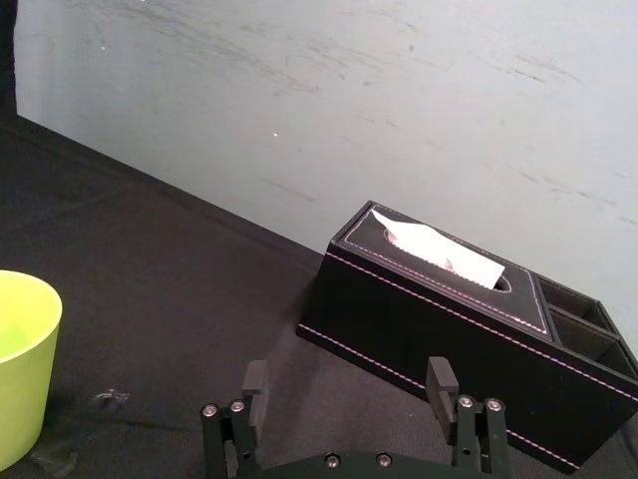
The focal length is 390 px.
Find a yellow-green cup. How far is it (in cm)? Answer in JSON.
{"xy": [20, 360], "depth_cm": 15.5}
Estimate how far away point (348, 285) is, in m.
0.305
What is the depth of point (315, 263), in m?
0.452
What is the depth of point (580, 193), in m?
0.595
